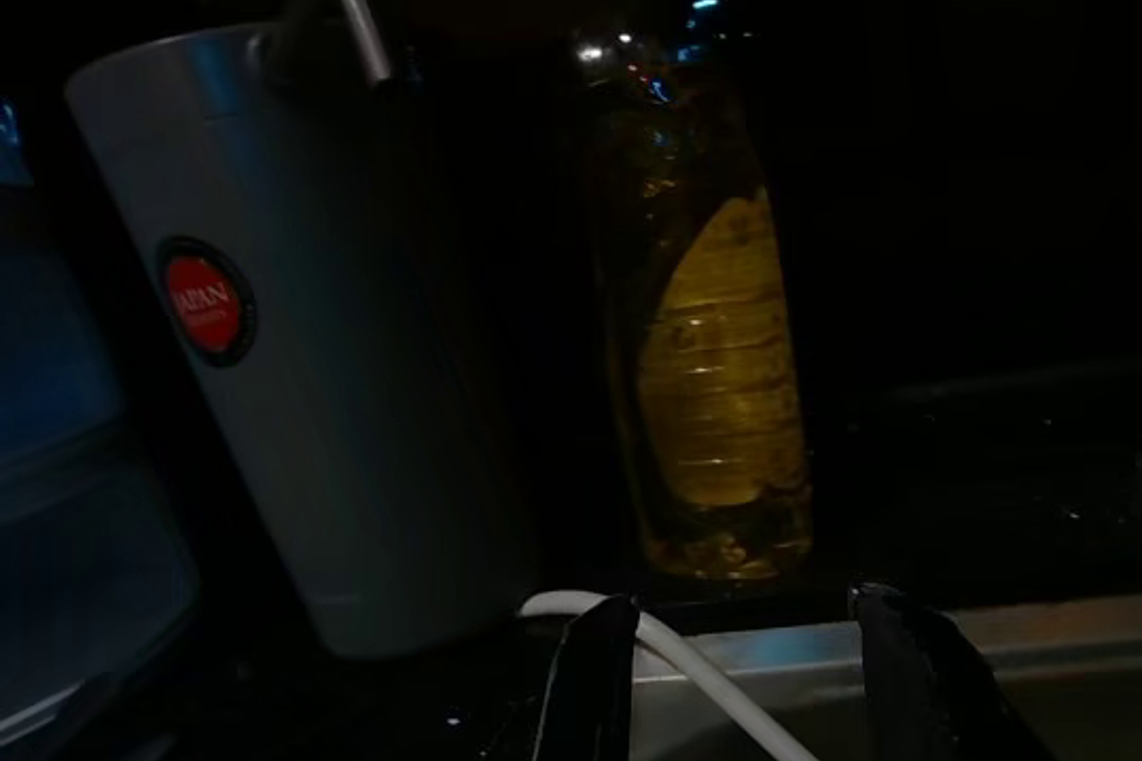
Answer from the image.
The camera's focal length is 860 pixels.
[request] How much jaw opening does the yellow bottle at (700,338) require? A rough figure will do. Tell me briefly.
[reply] The yellow bottle at (700,338): about 8 centimetres.
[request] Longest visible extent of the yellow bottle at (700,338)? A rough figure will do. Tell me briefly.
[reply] Around 21 centimetres long.
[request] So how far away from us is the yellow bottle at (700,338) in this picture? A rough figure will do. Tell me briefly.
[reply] About 36 centimetres from the camera.
